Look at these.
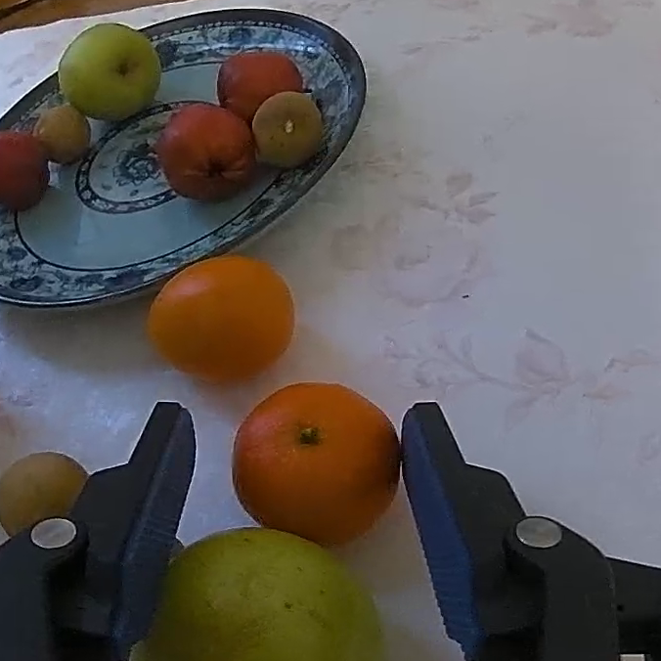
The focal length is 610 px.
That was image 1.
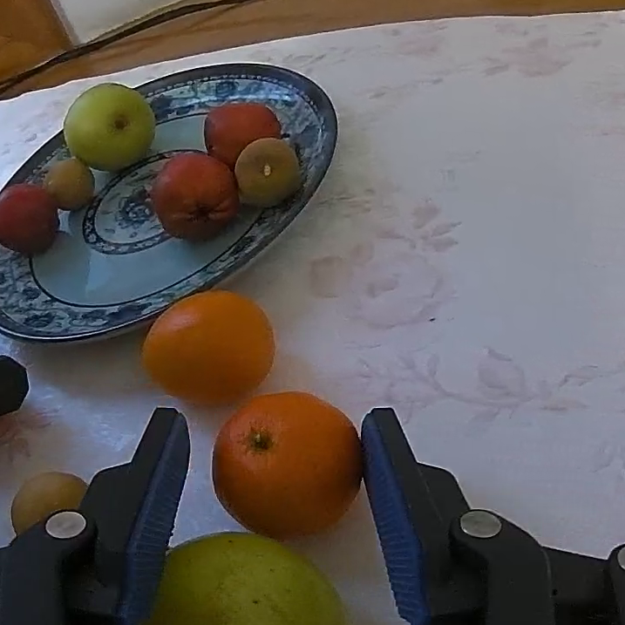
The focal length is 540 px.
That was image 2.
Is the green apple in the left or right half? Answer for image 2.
left
